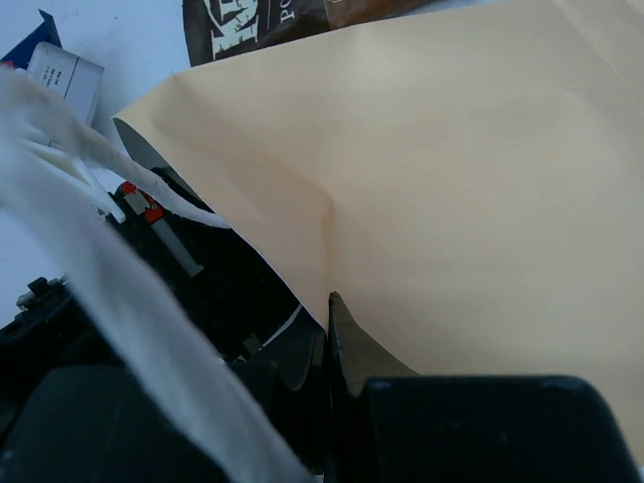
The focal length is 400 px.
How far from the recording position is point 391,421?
31mm

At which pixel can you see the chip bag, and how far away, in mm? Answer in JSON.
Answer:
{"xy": [257, 22], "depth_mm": 351}

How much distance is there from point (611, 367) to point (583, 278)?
0.05m

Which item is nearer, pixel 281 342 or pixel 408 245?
pixel 281 342

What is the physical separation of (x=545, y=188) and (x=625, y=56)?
93 millimetres

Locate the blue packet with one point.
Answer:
(41,36)

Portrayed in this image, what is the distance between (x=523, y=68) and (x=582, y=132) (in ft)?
0.17

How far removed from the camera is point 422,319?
0.775ft

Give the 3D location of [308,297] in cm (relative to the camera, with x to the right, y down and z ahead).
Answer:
(-0.7, 1.6, 12.8)

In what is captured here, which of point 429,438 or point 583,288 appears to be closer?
point 429,438

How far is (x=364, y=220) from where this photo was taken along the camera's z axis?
234mm

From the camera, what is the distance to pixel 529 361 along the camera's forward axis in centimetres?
22.9

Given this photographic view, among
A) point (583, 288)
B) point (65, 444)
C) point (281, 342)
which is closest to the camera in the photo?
point (65, 444)

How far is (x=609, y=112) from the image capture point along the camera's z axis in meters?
0.24

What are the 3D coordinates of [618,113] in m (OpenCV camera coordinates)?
(0.174, -0.081, 0.236)

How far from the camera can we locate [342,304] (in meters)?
0.13

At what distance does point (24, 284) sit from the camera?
1.394ft

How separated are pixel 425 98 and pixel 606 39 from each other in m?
0.12

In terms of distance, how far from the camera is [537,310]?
23.5 cm
